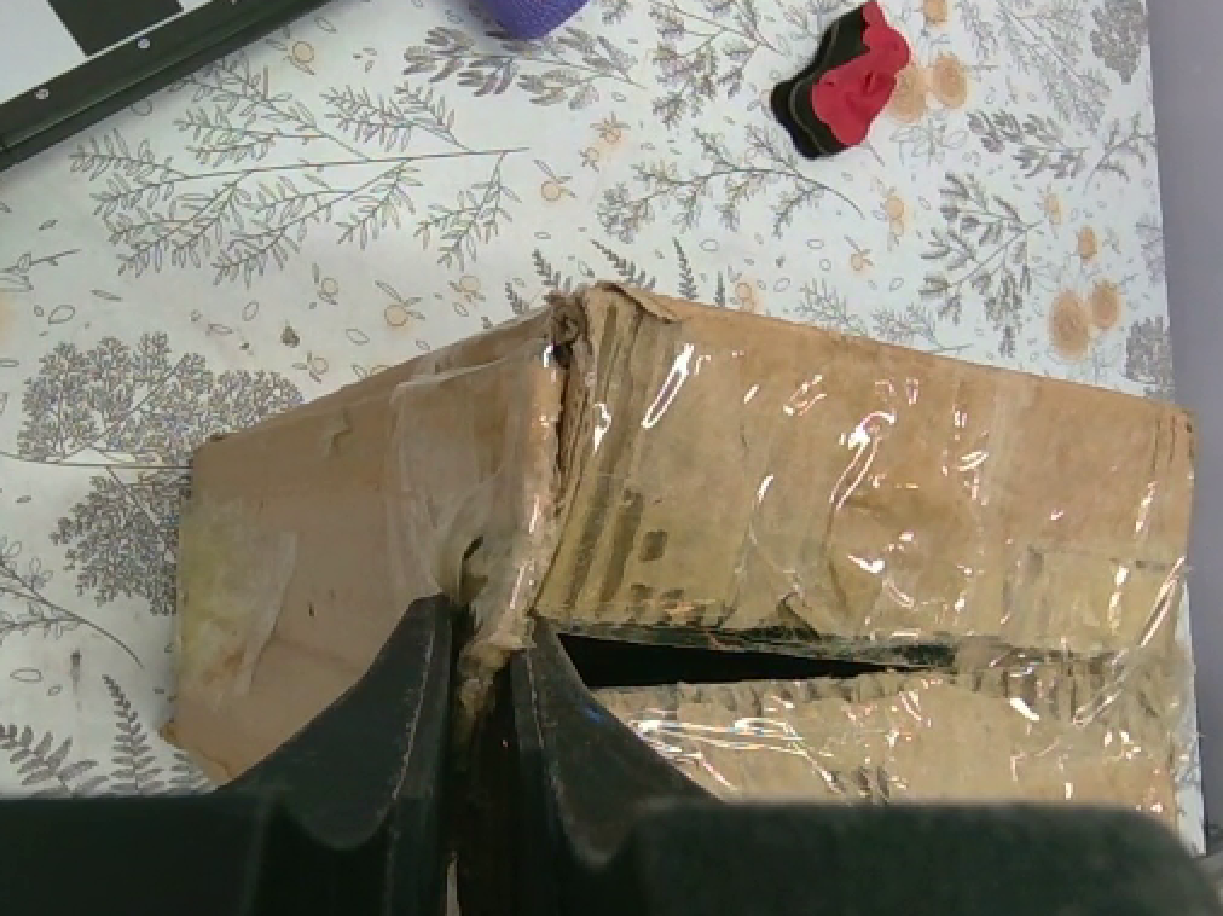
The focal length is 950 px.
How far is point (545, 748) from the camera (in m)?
0.091
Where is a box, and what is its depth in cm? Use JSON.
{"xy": [627, 467], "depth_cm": 13.7}
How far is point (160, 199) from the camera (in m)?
0.308
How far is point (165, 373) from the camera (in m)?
0.308
